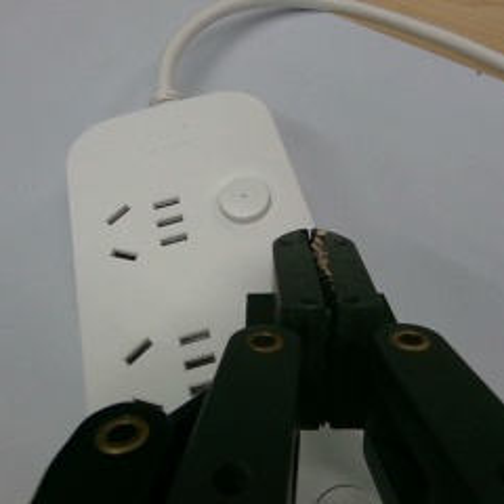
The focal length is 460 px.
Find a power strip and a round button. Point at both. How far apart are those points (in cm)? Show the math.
Power strip: at (177, 240), depth ≈ 12.6 cm
Round button: at (244, 200), depth ≈ 12.9 cm
Difference across the image ≈ 2.2 cm
Depth difference = 12.9 − 12.6 = 0.3 cm
Straight-line distance = √(difference across the image² + depth difference²) = √(2.2² + 0.3²) = 2.2 cm
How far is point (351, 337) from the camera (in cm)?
7.4
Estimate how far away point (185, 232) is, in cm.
12.7
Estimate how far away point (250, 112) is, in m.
0.148
